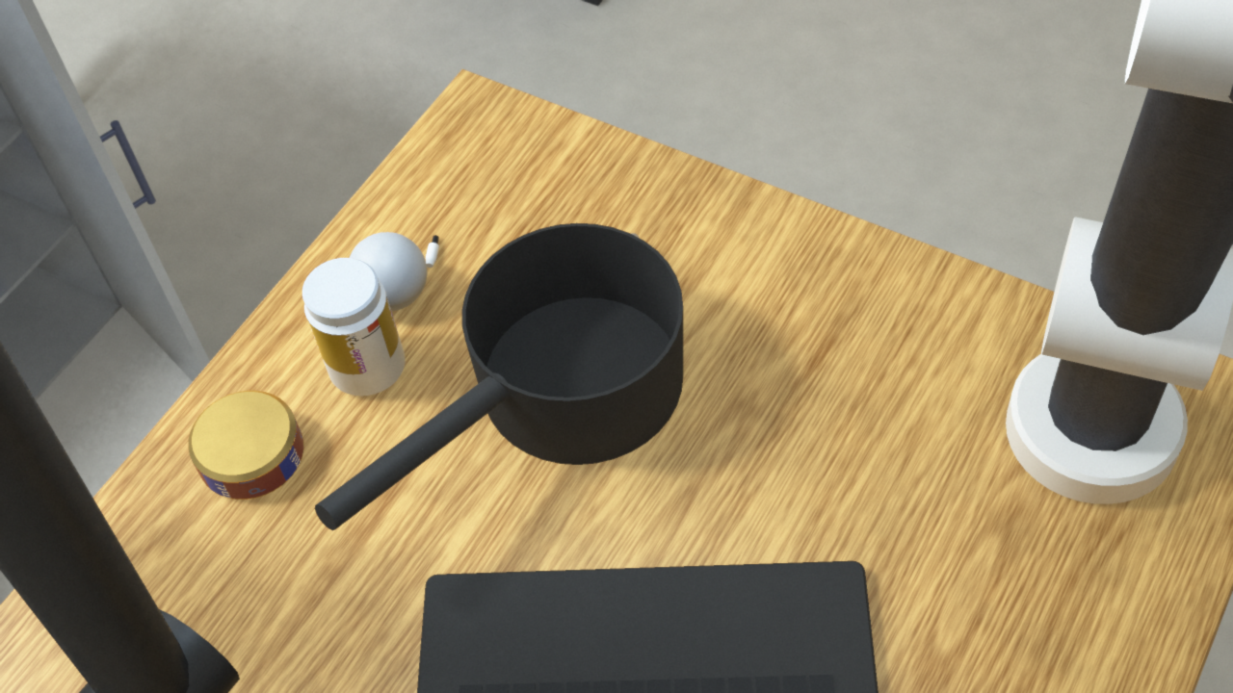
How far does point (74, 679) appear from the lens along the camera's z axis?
1113 mm

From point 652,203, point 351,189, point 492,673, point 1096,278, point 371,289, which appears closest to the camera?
point 1096,278

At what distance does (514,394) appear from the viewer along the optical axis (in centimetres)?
112.6

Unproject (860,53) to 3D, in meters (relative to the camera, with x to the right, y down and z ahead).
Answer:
(0.419, -0.503, 2.609)

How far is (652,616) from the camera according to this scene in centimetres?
109.9

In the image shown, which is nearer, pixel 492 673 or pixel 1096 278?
pixel 1096 278

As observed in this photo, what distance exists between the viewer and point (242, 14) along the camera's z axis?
2.77 m

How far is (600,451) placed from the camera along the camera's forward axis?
1.18 m

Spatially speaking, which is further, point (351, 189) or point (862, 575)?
point (351, 189)

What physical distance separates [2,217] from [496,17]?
0.93 m

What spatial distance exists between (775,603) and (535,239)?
34.6cm

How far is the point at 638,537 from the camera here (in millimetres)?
1151

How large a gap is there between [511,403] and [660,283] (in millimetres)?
162

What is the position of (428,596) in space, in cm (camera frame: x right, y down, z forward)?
(-13.9, 18.4, 112.0)

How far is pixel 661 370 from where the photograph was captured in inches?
44.88

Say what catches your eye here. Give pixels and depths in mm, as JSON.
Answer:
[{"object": "ball", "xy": [395, 266], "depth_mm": 1244}, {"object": "jar", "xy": [354, 326], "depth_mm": 1167}]

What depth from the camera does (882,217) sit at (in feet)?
7.86

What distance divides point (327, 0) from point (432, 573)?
6.099 ft
